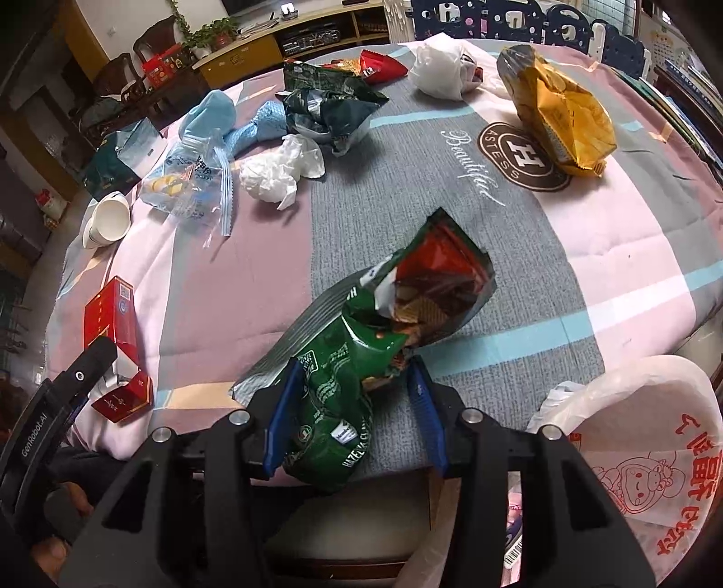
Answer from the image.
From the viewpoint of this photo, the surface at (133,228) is 24.1 cm away.
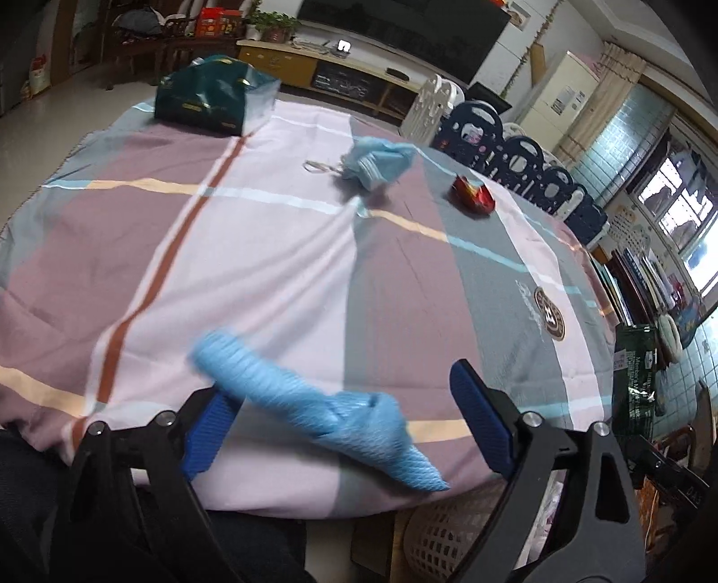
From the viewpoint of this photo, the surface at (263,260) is 19.4 cm away.
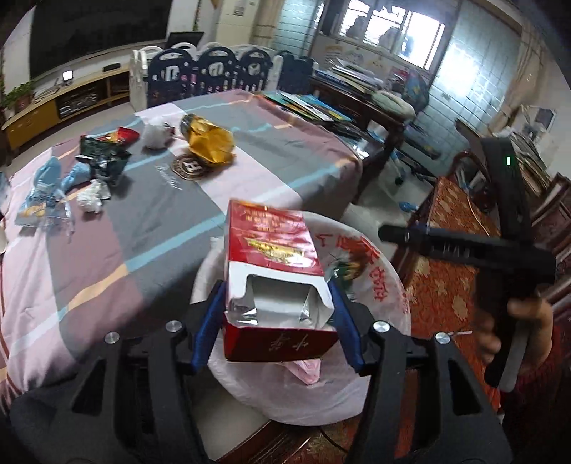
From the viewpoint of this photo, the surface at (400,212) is 128.3 cm away.
